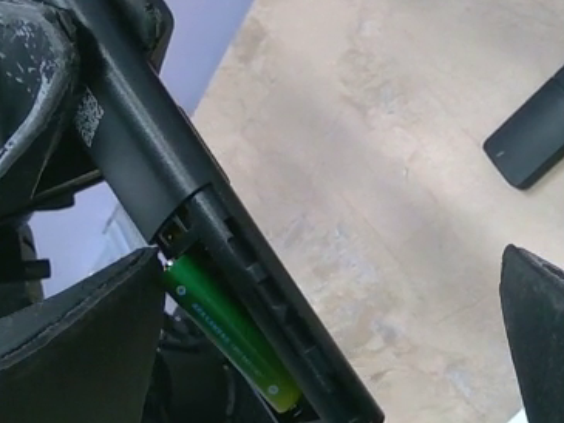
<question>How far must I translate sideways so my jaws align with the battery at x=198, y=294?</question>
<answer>It comes to 3.1 centimeters left.</answer>
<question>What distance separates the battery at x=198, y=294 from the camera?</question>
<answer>The battery at x=198, y=294 sits about 13.8 centimeters away.</answer>
